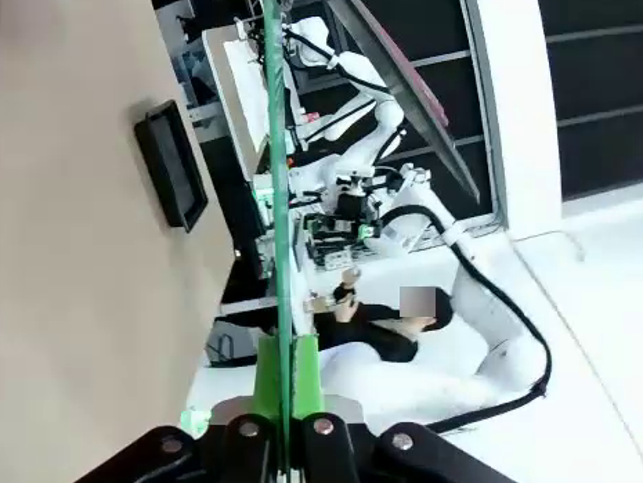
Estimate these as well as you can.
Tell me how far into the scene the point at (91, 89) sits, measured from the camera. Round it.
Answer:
That's 0.55m.
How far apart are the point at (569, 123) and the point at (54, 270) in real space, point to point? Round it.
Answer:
I get 5.09m.
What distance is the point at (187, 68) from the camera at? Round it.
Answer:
Its depth is about 2.12m.
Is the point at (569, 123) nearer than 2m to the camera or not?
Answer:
no
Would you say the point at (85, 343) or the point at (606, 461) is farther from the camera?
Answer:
My answer is the point at (606, 461).
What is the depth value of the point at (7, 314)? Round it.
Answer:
Approximately 0.34m.
